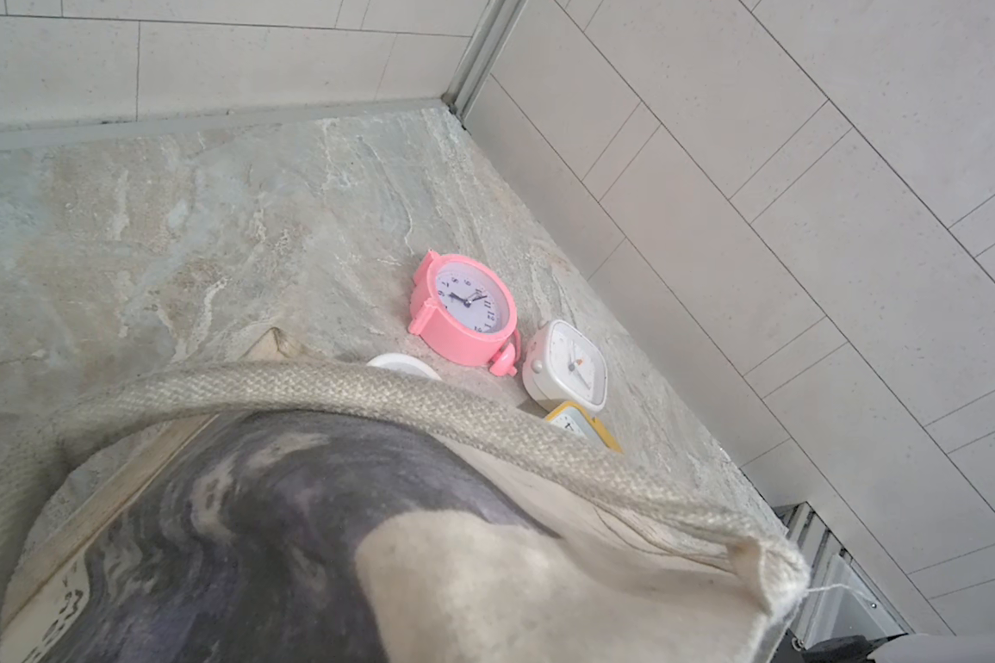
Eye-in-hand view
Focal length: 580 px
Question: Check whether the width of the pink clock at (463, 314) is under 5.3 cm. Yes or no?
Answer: No.

